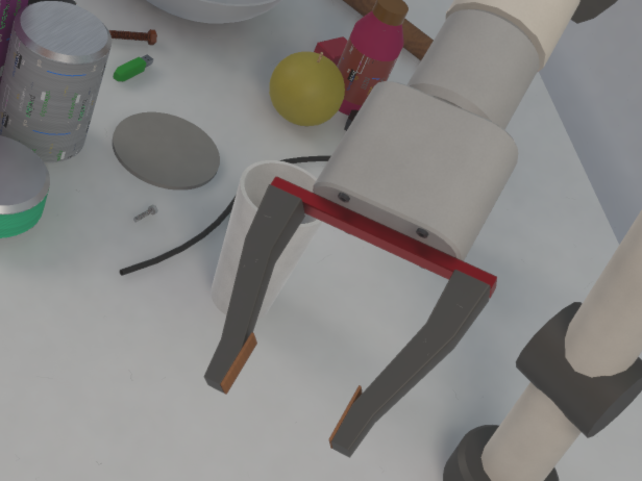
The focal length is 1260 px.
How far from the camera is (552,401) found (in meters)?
0.823

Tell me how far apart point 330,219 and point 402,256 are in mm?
32

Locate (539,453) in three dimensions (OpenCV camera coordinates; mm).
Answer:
(148, 144, 852)

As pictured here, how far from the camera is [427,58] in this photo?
1.684 feet

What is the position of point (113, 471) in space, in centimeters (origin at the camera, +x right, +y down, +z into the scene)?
(-13.6, 15.1, 83.1)

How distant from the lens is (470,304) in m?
0.473

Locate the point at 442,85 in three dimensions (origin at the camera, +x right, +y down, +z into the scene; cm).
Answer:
(4.8, -6.1, 49.9)

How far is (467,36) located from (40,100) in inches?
20.87

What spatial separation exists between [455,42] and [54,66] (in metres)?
0.502

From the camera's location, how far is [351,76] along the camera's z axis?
1.167 m

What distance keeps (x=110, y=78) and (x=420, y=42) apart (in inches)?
13.34

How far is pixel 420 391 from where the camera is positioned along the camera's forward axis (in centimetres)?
97.2

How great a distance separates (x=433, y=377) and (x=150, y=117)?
1.091 feet

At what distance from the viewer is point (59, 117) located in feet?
3.202

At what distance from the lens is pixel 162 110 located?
110.7cm

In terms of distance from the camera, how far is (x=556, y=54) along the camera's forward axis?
1.546m

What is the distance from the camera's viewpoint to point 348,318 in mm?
1003
